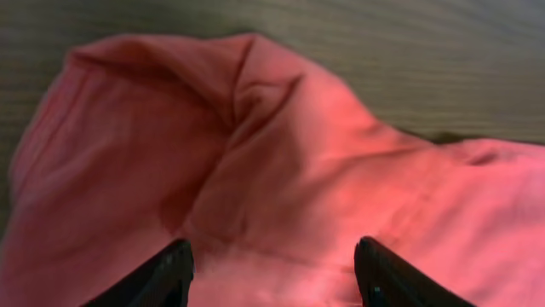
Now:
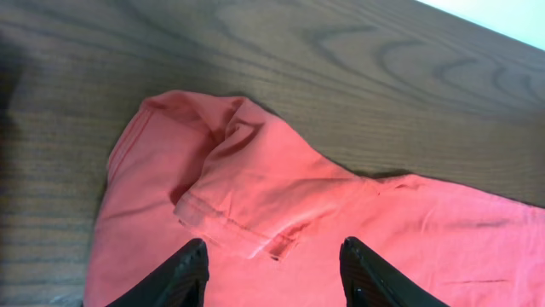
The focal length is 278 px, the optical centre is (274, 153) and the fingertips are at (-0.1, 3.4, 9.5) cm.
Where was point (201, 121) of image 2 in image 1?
[181, 84]
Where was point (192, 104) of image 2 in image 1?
[159, 56]
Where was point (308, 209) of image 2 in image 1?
[364, 206]
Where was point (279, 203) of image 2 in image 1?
[320, 202]
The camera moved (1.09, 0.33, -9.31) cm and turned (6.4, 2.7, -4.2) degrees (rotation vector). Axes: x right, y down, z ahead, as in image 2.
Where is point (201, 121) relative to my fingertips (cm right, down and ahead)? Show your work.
In image 1: (181, 84)
Lens distortion: small
With the camera's turn undone = (181, 84) rotated by (-6.4, -2.7, 4.2) degrees = (173, 108)
Disparity in x = 173 - 201 = -28 px
Pixels from centre = 173 - 274 = -101 px
Depth = (focal length · move right - pixels from centre · move ahead) / disparity = (278 · 1.09 - (-101) · (-9.31)) / (-28) = (303.02 - 940.31) / (-28) = -637.29 / (-28) = 22.8 cm
Right of the camera = (x - centre x) · depth / focal length = (201 - 274) · 22.8 / 278 = -6.0 cm
Down from the camera = (y - centre y) · depth / focal length = (121 - 153) · 22.8 / 278 = -2.6 cm
From the fingertips = (right, down, depth) - fingertips = (-6.0, -2.6, 22.8) - (-0.1, 3.4, 9.5) = (-5.9, -6.0, 13.3) cm
Between the fingers? no
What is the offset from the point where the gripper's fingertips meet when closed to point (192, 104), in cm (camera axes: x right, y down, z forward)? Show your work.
In image 1: (159, 56)
Lens distortion: small
With the camera's turn undone = (159, 56) rotated by (-6.4, -2.7, 4.2) degrees = (154, 80)
Disparity in x = 154 - 192 = -38 px
Pixels from centre = 154 - 274 = -120 px
Depth = (focal length · move right - pixels from centre · move ahead) / disparity = (278 · 1.09 - (-120) · (-9.31)) / (-38) = (303.02 - 1117.2) / (-38) = -814.18 / (-38) = 21.4 cm
Right of the camera = (x - centre x) · depth / focal length = (192 - 274) · 21.4 / 278 = -6.3 cm
Down from the camera = (y - centre y) · depth / focal length = (104 - 153) · 21.4 / 278 = -3.8 cm
From the fingertips = (right, down, depth) - fingertips = (-6.3, -3.8, 21.4) - (-0.1, 3.4, 9.5) = (-6.2, -7.2, 11.9) cm
Between the fingers? no
